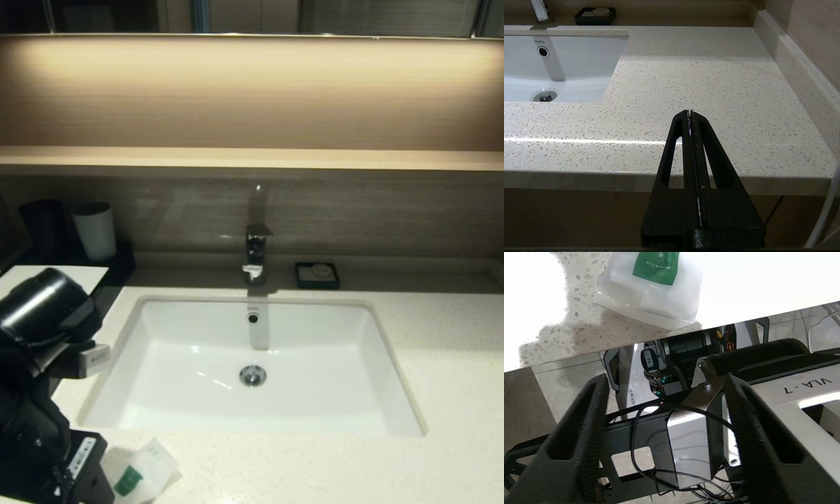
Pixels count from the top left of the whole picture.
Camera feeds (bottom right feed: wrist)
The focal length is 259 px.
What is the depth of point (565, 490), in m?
0.075
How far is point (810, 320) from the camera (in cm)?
120.6
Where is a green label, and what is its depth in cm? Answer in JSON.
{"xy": [656, 264], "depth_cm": 15.5}
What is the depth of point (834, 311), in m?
1.183
